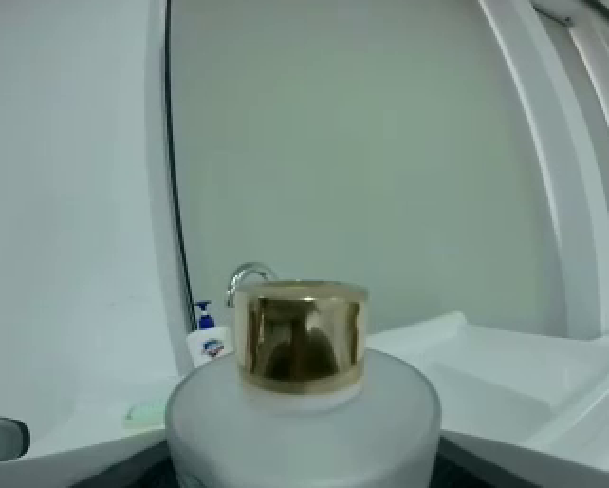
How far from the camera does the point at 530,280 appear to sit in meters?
1.015

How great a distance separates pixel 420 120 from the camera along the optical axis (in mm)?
1008

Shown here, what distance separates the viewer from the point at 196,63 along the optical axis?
0.876m

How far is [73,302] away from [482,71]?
5.830 ft

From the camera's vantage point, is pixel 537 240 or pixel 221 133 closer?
pixel 221 133

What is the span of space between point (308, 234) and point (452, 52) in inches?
43.94

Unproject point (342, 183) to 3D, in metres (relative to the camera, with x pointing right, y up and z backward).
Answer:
(0.118, 0.192, -0.897)

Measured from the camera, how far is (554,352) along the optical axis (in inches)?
16.79

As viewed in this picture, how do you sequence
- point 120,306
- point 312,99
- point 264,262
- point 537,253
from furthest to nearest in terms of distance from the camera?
point 537,253 → point 312,99 → point 264,262 → point 120,306

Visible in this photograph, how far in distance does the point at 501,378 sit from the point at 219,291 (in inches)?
27.50

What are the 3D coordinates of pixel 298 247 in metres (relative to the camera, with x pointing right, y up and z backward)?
(-0.017, -0.010, -0.834)

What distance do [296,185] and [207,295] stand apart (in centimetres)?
41.4

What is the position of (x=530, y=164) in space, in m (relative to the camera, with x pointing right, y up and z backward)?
(1.031, 0.400, -1.123)

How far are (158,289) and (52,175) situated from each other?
1.339ft

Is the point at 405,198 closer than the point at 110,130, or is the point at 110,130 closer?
the point at 110,130

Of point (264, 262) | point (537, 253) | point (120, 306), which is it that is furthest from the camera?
point (537, 253)

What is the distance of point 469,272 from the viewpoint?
94.7 cm

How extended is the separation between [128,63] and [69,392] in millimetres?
857

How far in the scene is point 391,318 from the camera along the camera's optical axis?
85.5 cm

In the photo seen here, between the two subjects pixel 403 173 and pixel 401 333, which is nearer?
pixel 401 333

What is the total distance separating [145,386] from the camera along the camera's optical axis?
551 millimetres

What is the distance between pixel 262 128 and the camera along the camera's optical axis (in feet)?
2.874

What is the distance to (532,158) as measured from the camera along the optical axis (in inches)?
44.61
